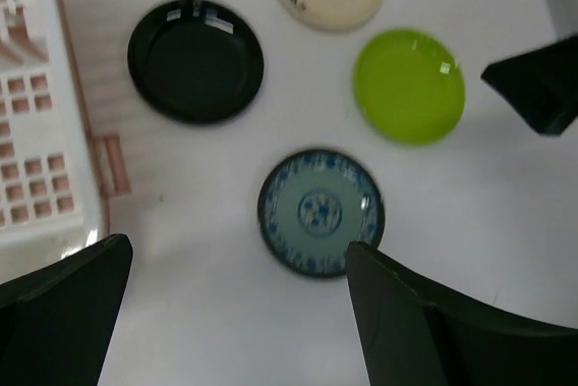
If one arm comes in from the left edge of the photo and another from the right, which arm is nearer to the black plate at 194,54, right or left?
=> left
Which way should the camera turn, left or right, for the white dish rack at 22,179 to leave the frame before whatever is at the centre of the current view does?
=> right
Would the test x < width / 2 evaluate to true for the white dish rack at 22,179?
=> yes
